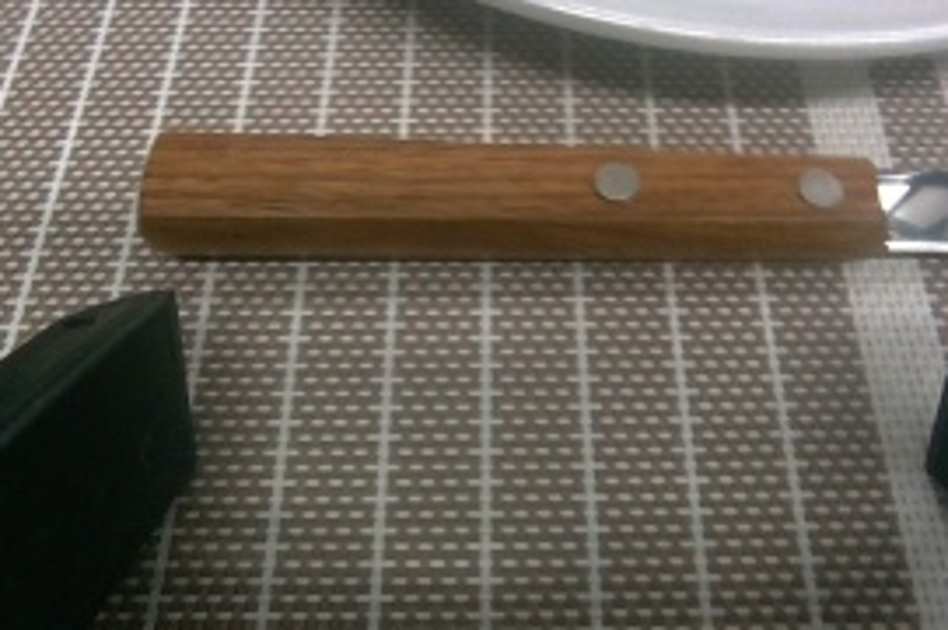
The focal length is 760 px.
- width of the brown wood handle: 0.014 m
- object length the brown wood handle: 0.096 m
